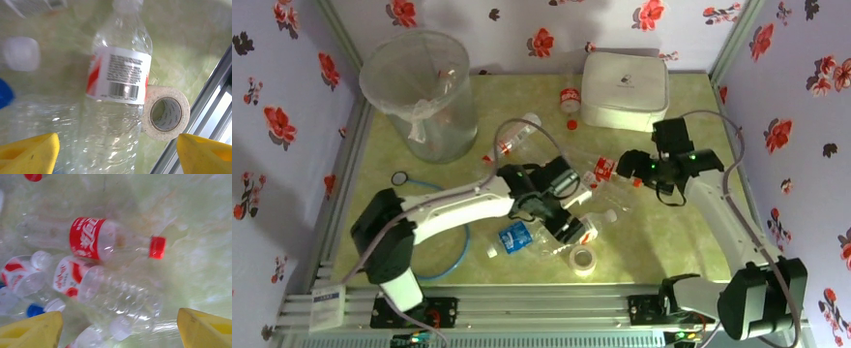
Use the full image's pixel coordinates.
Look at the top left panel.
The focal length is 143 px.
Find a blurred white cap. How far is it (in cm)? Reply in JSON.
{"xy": [21, 54], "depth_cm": 12.4}
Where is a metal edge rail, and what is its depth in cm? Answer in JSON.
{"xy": [213, 98], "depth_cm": 22.8}
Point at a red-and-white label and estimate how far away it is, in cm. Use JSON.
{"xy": [119, 76], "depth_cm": 12.6}
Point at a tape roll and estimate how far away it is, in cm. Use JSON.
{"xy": [166, 113], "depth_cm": 19.7}
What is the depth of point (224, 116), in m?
0.235
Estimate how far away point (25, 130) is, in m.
0.170
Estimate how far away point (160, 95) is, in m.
0.166
